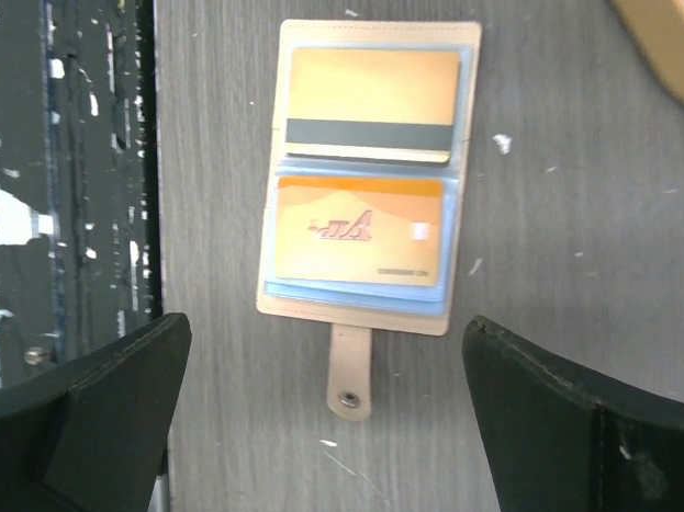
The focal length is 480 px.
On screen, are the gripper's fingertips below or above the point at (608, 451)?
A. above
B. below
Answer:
A
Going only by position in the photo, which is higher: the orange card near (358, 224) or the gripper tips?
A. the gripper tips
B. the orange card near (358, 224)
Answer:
B
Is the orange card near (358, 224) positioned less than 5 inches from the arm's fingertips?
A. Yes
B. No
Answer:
A
